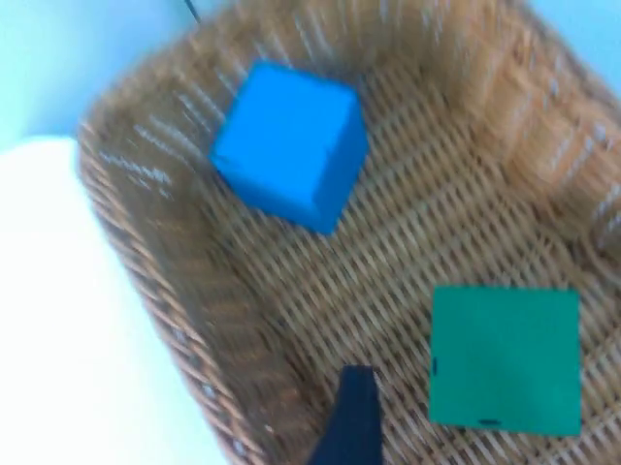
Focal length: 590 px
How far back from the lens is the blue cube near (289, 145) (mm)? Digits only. 250
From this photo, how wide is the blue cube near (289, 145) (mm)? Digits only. 69
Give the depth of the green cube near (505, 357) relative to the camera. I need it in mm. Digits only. 210
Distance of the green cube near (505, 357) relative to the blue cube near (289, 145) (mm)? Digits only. 119
